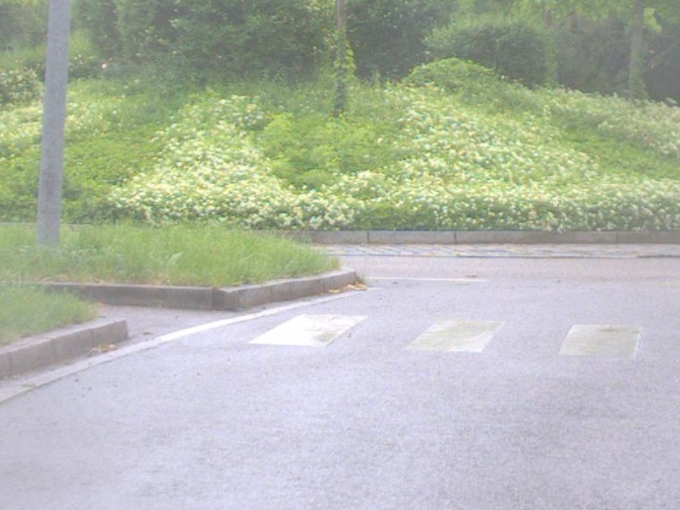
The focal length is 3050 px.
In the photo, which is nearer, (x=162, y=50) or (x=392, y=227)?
(x=392, y=227)

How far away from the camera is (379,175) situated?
37.3 metres

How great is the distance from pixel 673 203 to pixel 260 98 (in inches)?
270

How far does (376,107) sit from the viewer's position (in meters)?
39.4

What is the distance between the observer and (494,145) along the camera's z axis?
126ft

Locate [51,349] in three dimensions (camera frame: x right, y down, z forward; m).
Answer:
(-1.68, 0.55, 17.80)

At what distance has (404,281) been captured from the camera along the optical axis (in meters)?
29.0

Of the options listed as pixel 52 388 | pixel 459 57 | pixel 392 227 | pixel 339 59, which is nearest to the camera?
pixel 52 388

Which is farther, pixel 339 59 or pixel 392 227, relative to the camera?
pixel 339 59

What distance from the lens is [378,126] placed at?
3916 centimetres

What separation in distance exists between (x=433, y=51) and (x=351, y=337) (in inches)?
972

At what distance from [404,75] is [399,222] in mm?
10484

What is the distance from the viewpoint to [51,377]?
17134 millimetres

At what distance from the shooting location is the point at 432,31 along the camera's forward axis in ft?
148

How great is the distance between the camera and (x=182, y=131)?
39.6 m

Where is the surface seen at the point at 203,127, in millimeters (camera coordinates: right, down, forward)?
(-1777, -1647, 39506)

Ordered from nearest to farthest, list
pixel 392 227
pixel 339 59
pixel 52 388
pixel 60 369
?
pixel 60 369 < pixel 52 388 < pixel 392 227 < pixel 339 59

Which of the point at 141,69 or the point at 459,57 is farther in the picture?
the point at 459,57

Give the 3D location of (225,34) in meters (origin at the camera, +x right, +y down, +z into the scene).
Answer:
(-1.55, -2.95, 41.01)

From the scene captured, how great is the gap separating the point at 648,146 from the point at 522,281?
37.0 ft

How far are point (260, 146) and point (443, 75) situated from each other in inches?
328

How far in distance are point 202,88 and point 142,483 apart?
92.3 feet

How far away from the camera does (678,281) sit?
99.5ft
